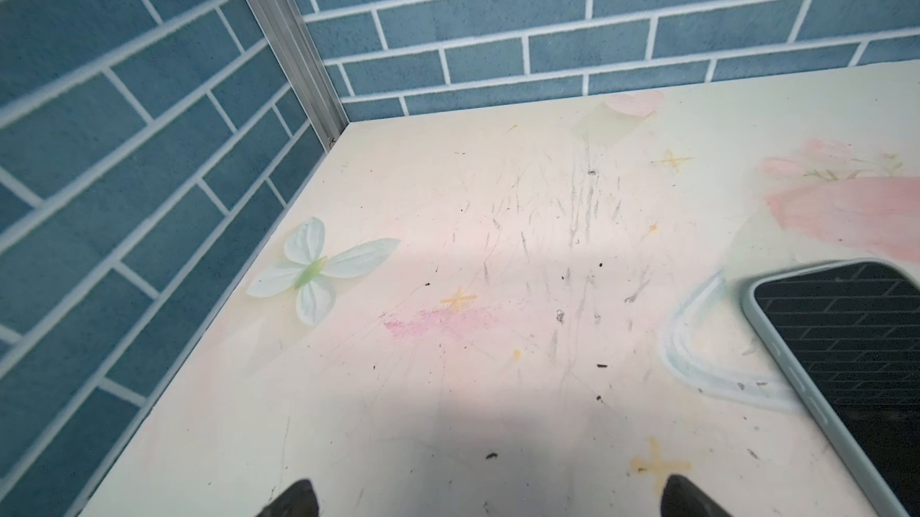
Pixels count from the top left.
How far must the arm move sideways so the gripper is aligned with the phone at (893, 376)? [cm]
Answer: 17.2 cm right
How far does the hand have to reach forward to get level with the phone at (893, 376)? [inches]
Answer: roughly 2.1 in
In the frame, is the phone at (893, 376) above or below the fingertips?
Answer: above
